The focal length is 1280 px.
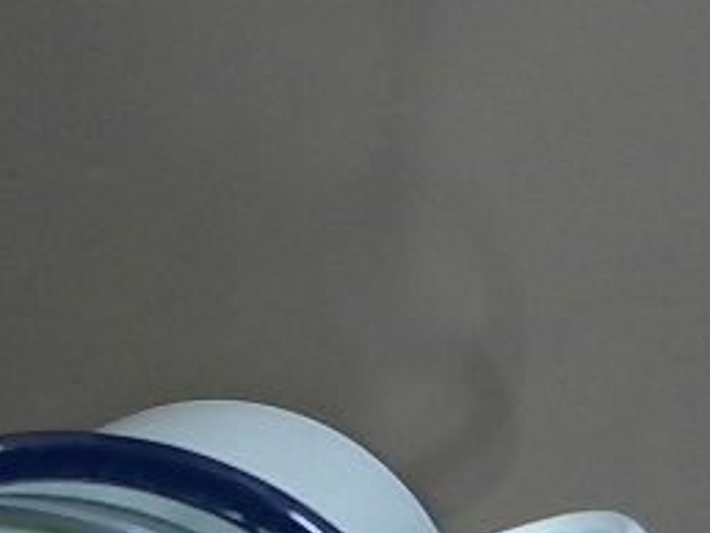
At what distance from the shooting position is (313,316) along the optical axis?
260mm

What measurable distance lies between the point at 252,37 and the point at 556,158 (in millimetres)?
66

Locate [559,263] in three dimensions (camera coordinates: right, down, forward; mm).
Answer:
(41, -1, 256)

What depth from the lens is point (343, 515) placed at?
0.801ft

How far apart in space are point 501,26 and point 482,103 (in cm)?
1.6

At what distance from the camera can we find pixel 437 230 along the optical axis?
258 mm

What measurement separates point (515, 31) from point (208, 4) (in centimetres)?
6.3

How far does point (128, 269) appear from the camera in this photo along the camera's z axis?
26.3cm

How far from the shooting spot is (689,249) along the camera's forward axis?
25.4 centimetres

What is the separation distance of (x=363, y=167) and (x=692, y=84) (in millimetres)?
67

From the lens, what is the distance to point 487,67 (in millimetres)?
258

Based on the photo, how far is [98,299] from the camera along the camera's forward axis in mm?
264

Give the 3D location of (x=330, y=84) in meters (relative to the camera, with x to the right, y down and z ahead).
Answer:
(-0.005, -0.037, 0.261)

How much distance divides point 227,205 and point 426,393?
5.5cm

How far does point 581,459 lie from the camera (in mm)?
254

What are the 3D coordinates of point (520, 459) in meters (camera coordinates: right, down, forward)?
(0.033, 0.038, 0.255)

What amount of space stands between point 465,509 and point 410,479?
0.012 m

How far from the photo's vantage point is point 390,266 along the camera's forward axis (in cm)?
25.9
